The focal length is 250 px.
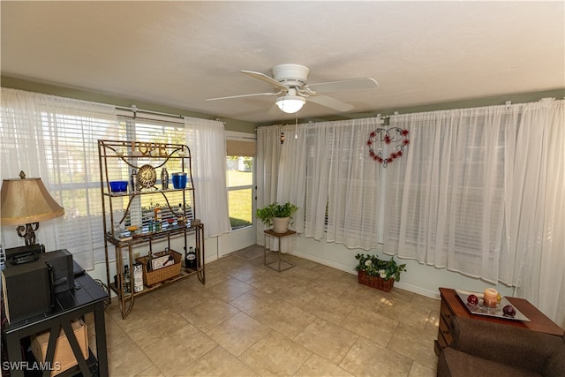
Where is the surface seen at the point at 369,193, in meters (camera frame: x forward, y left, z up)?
(3.42, -1.17, -0.07)

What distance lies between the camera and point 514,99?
253cm

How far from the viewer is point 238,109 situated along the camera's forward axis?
11.2 ft

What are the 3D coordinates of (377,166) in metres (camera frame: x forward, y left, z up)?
(3.34, -1.25, 0.29)

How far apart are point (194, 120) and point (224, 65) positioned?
1863 mm

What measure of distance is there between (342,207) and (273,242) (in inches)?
57.7

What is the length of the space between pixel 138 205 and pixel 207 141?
124cm

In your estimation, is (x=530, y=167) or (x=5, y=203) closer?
(x=5, y=203)

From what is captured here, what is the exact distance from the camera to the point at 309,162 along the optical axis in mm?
3988

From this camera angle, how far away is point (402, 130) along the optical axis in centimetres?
311

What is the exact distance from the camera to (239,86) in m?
2.30

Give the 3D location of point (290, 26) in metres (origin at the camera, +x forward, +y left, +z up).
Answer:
(1.28, -0.04, 0.82)

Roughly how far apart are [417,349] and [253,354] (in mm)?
1447

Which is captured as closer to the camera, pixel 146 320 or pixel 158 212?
pixel 146 320

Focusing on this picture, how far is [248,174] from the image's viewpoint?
4.67 meters

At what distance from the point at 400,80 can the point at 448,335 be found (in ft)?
6.77

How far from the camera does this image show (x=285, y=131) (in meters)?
4.20

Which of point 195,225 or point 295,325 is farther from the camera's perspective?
point 195,225

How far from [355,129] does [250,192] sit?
2.22 m

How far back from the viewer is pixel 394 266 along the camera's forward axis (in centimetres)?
324

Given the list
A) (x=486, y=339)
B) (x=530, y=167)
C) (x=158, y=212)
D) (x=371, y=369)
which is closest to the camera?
(x=486, y=339)

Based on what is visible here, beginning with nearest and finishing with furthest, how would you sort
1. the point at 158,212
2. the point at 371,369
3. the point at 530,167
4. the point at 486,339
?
1. the point at 486,339
2. the point at 371,369
3. the point at 530,167
4. the point at 158,212

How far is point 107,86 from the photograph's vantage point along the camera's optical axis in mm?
2438
